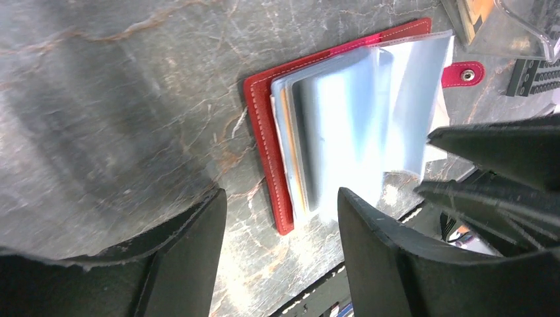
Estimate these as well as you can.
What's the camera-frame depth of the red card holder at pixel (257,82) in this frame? 14.0 cm
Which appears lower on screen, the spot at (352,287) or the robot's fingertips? the spot at (352,287)
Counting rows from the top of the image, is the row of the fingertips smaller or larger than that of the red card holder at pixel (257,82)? larger
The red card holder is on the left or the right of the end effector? left
